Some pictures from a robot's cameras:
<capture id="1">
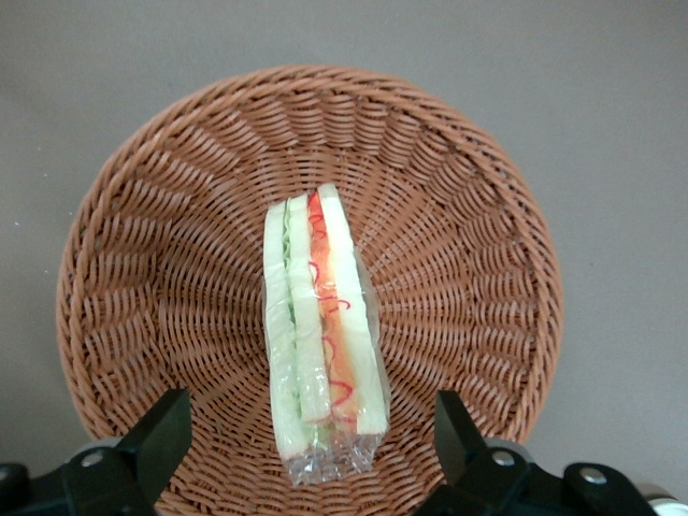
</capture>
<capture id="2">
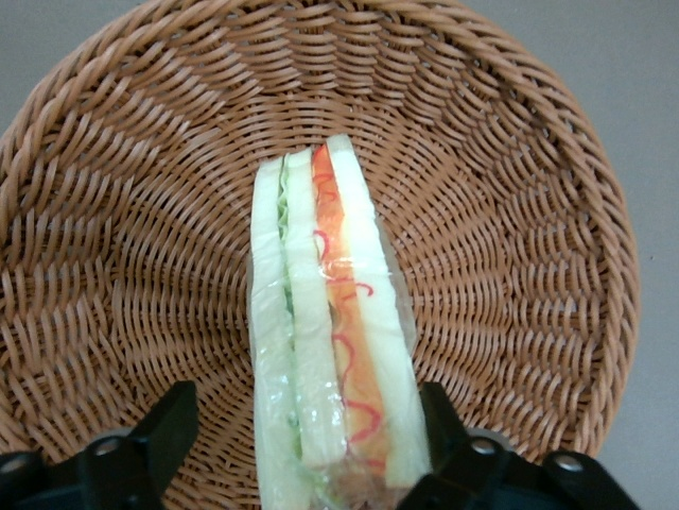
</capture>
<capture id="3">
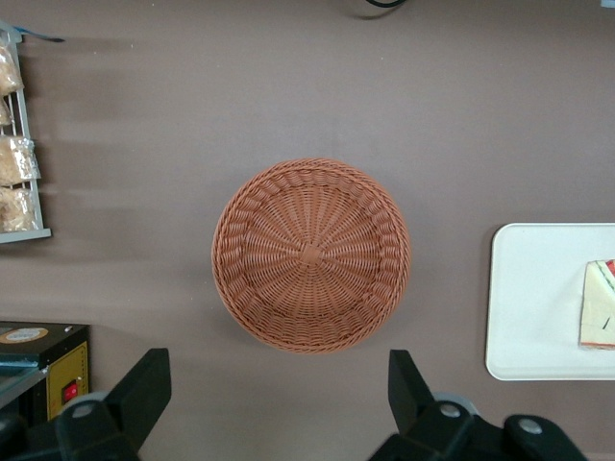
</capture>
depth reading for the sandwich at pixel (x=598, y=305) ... 58.7 centimetres
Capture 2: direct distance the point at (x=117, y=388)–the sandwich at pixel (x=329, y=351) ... 15.1 centimetres
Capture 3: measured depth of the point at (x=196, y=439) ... 63.9 centimetres
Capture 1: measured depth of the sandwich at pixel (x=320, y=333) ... 19.5 centimetres
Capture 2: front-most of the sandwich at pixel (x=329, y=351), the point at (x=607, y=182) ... The sandwich at pixel (x=329, y=351)
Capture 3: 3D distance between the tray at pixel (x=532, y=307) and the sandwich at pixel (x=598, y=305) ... 9.1 centimetres
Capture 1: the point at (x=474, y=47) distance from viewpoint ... 28.3 centimetres
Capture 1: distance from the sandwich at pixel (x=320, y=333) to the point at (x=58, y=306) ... 15.8 centimetres
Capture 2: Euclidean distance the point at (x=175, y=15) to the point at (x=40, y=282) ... 13.0 centimetres
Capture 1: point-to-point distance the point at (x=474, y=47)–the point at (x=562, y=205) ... 12.7 centimetres
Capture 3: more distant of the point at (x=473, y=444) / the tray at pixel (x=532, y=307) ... The tray at pixel (x=532, y=307)
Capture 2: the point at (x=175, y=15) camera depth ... 16.2 centimetres
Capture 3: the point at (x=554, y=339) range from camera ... 62.1 centimetres
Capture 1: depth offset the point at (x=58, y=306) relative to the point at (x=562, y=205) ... -6.2 centimetres
